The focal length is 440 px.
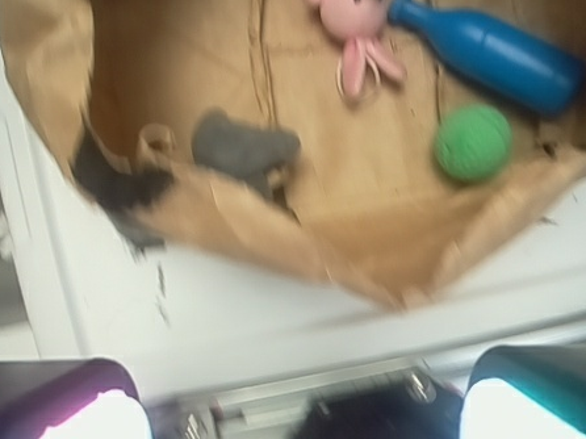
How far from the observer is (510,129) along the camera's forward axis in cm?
22.8

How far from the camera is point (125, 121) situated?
26.5 cm

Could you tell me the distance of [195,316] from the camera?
0.918 ft

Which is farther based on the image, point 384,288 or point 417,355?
point 417,355

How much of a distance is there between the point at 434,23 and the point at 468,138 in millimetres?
70

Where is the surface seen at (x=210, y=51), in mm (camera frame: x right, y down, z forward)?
(-50, -103, 267)

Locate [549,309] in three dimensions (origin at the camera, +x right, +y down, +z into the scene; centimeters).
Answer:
(16.0, 5.6, 26.2)

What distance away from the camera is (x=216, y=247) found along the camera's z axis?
15.4 centimetres

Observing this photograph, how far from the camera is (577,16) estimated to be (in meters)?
0.226

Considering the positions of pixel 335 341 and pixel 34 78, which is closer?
pixel 34 78

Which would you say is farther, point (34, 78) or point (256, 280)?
point (256, 280)

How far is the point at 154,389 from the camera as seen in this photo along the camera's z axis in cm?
28.2

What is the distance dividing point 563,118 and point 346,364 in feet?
0.630

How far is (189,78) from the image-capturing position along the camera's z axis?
267 millimetres

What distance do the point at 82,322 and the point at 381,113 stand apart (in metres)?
0.237

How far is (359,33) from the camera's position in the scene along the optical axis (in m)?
0.245

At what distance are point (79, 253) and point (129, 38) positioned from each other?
0.141 meters

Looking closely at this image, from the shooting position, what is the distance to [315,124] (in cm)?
26.5

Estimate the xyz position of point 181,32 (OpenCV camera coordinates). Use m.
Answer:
(-0.069, -0.116, 0.267)

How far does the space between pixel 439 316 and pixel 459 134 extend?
111 mm

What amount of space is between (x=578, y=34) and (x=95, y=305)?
331 millimetres
